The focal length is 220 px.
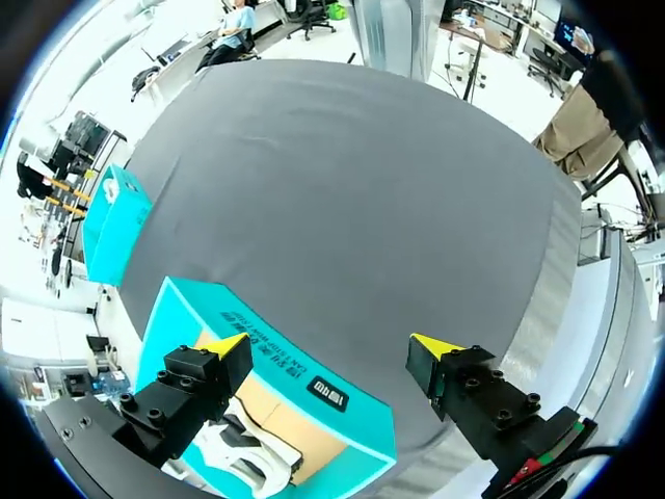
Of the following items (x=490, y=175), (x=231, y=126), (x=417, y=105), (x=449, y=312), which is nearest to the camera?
(x=449, y=312)

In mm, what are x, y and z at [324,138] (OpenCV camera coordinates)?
(-12, -236, 403)

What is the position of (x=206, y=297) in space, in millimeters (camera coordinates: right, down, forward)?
(-183, 63, 281)

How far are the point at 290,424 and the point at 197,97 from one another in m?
1.095

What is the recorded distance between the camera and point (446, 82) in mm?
976

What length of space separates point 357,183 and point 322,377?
0.317 m

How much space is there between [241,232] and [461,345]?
434 millimetres

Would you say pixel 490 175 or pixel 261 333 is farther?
pixel 490 175

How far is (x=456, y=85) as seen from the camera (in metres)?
1.067

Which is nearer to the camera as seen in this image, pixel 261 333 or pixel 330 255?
pixel 261 333

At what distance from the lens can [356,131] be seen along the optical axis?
0.393 meters

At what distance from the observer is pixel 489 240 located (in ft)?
0.997

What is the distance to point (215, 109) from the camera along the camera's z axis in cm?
52.6

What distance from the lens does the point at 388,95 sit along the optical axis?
0.403m

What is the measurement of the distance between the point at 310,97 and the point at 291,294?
468 mm

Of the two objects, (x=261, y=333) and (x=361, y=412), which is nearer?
(x=361, y=412)

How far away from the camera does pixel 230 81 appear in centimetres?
56.4

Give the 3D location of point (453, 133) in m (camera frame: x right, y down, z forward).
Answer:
(0.256, -0.253, 0.355)

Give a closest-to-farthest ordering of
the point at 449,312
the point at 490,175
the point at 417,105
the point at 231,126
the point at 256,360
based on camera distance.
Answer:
the point at 256,360
the point at 449,312
the point at 490,175
the point at 417,105
the point at 231,126

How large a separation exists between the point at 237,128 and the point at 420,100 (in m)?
0.461

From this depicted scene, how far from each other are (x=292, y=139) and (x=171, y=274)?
0.409 meters

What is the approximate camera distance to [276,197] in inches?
15.47

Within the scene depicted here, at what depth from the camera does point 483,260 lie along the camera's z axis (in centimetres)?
30.0
